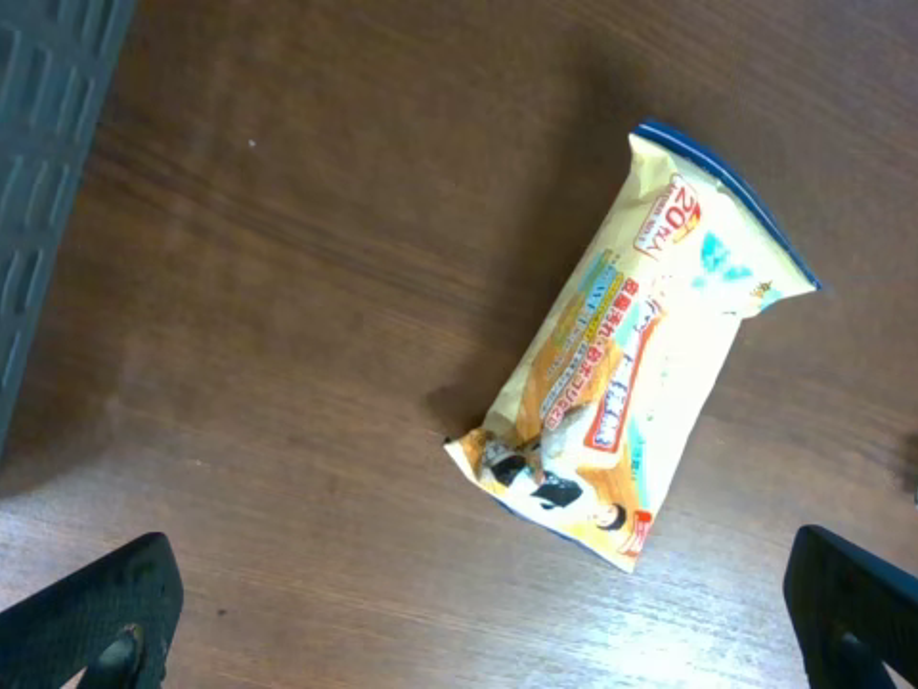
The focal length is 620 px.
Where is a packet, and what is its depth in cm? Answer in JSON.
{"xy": [691, 261], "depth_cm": 30.8}
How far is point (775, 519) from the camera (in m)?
0.388
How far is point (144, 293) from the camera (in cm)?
30.6
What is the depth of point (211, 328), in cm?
31.4
